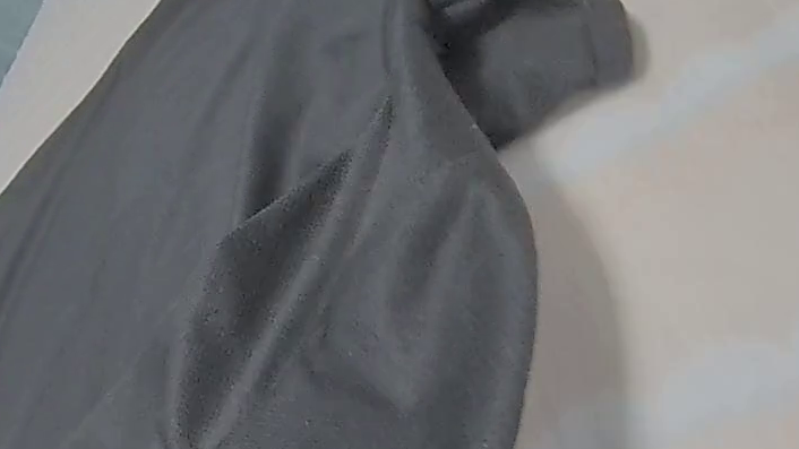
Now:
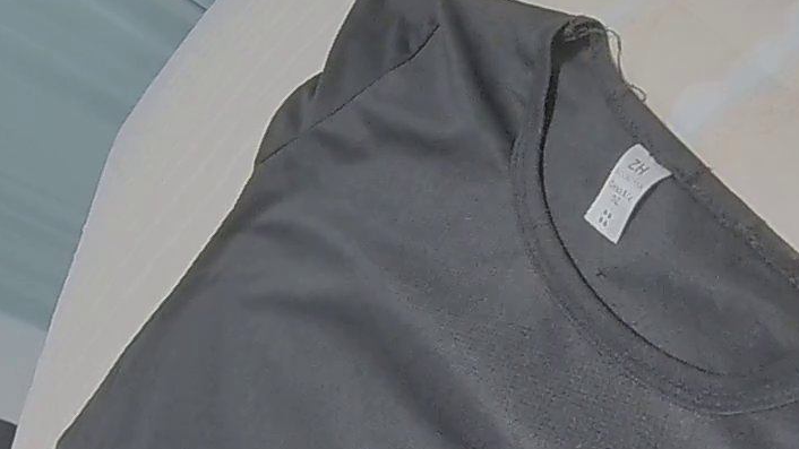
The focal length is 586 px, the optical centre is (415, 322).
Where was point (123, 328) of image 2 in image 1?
[39, 138]
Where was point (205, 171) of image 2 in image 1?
out of view
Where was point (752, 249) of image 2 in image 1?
[618, 49]
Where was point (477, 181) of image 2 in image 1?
out of view
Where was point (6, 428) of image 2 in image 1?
out of view
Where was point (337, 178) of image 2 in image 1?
out of view
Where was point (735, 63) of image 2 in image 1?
out of view
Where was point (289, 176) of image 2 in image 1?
out of view
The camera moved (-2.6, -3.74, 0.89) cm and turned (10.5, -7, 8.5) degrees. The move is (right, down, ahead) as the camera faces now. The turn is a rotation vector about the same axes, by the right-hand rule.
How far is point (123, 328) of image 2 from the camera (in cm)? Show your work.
Match in image 1: (39, 138)
Lens distortion: too large to triangulate
Estimated depth ≈ 56.3 cm
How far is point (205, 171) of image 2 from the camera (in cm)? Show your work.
Match in image 1: out of view, so can't triangulate
Estimated depth ≈ 56.7 cm
